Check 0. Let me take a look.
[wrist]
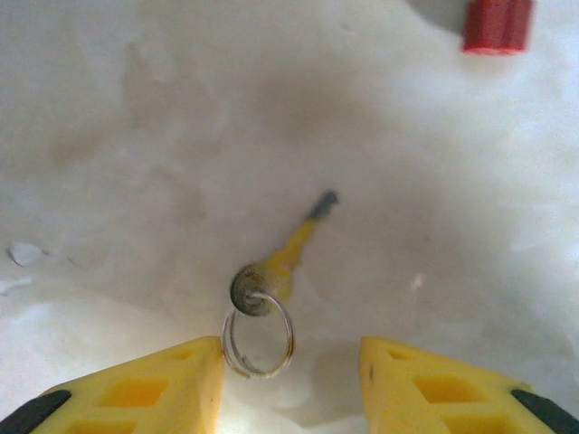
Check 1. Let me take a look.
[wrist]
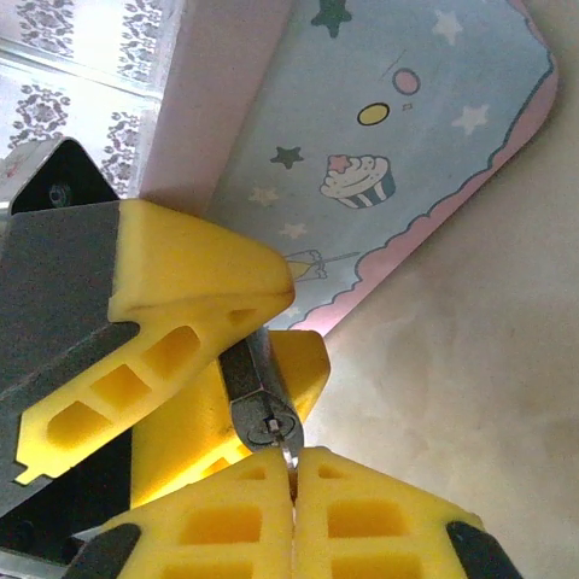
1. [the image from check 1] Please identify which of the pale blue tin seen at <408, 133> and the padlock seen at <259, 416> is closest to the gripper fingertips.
the padlock
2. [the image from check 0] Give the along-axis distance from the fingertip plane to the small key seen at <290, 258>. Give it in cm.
approx. 1.2 cm
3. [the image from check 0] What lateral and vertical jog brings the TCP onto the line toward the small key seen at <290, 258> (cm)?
0.1 cm to the left, 2.2 cm up
